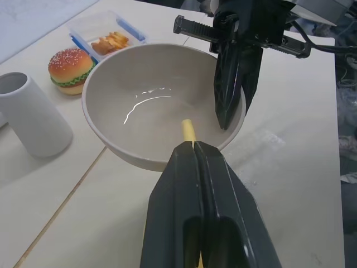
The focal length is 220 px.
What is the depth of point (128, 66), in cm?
18.7
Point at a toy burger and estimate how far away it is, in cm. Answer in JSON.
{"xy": [70, 70], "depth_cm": 38.5}
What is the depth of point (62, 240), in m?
0.269
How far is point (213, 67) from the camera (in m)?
0.192
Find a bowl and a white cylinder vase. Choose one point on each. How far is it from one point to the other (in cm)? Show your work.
Bowl: pixel (162, 102), depth ≈ 21.0 cm
White cylinder vase: pixel (28, 114), depth ≈ 28.6 cm
Offset in the image plane ≈ 18.4 cm
Depth offset = 28.6 - 21.0 = 7.6 cm
Straight-line distance = sqrt(offset in the image plane^2 + depth offset^2) = sqrt(18.4^2 + 7.6^2) = 19.9 cm
